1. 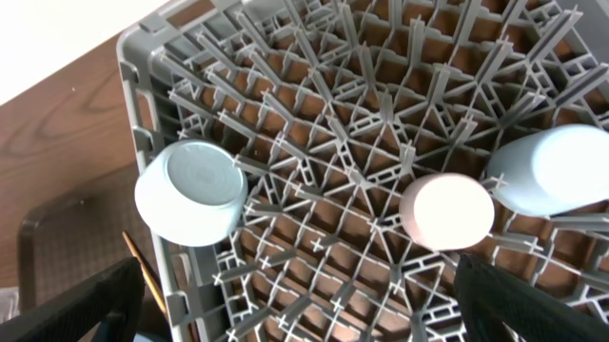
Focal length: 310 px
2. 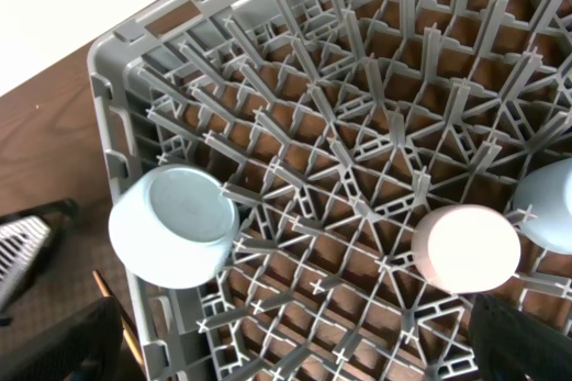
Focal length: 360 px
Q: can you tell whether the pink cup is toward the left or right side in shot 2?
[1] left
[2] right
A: 2
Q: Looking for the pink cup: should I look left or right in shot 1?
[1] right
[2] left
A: 1
